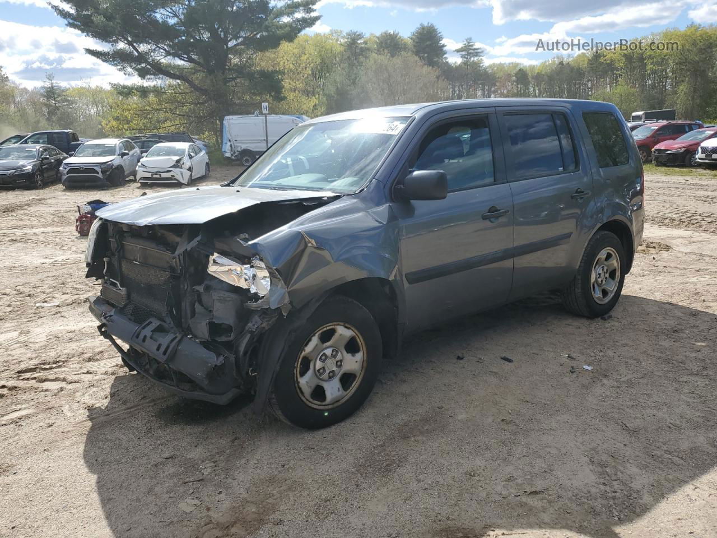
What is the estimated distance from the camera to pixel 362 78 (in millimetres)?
52469

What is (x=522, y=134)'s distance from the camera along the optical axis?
4.65 meters

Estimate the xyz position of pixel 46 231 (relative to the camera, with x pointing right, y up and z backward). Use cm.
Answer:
(-611, 73, -1140)

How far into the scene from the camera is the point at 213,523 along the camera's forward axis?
2.72 meters

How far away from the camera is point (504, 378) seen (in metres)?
4.24

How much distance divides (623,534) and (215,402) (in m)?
2.12

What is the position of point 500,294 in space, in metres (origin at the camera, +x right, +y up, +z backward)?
(1.10, -0.20, -4.53)

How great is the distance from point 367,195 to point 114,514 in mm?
2240

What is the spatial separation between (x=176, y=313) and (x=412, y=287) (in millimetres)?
1485

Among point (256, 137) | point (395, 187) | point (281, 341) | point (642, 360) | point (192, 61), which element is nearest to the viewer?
point (281, 341)

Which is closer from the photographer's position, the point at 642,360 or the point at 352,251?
the point at 352,251

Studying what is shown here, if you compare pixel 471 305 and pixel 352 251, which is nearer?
pixel 352 251

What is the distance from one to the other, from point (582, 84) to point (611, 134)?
229ft

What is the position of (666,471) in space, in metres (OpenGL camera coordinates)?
(1.63, -1.07, -3.08)

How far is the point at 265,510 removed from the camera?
2807 millimetres

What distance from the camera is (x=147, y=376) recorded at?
141 inches

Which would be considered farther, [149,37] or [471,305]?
[149,37]

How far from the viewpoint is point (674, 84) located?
52000 millimetres

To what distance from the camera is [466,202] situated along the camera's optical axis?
162 inches

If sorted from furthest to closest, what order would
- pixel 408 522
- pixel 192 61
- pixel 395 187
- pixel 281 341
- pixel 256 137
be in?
pixel 192 61 → pixel 256 137 → pixel 395 187 → pixel 281 341 → pixel 408 522

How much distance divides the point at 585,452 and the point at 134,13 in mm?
35524

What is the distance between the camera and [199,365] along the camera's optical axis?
10.3ft

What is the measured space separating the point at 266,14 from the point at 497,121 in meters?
33.4
